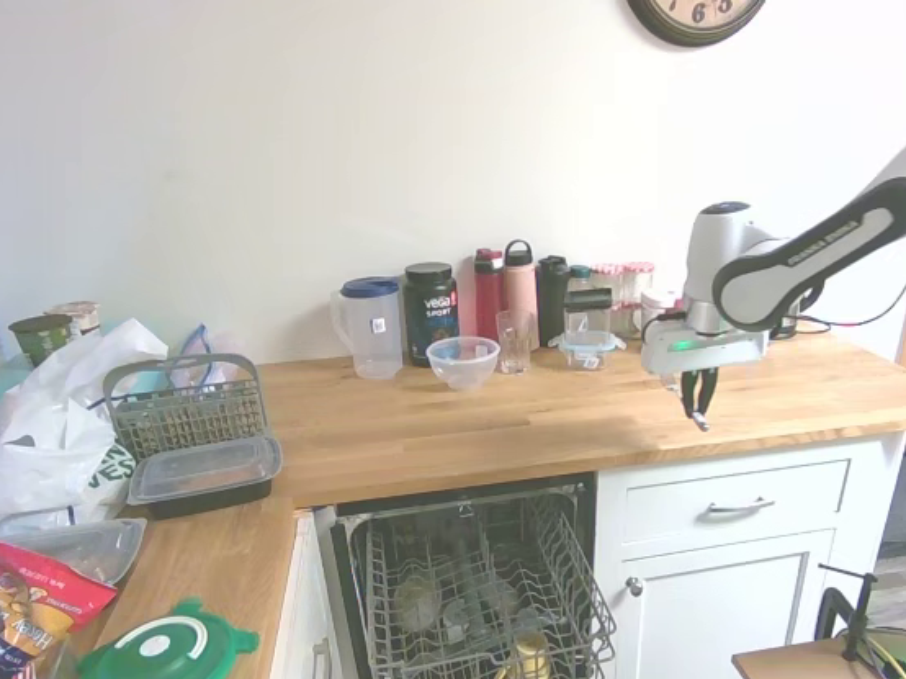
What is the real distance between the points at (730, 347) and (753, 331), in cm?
17.8
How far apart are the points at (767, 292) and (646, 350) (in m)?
0.23
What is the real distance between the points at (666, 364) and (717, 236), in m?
0.21
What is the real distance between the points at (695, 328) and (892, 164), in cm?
32.4
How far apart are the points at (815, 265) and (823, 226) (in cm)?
4.5
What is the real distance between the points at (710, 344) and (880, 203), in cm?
33.7
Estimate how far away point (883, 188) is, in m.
0.70
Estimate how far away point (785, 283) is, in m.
0.79
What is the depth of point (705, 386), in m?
1.05
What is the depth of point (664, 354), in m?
1.00
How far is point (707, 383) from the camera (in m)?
1.05
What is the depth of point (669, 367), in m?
1.01
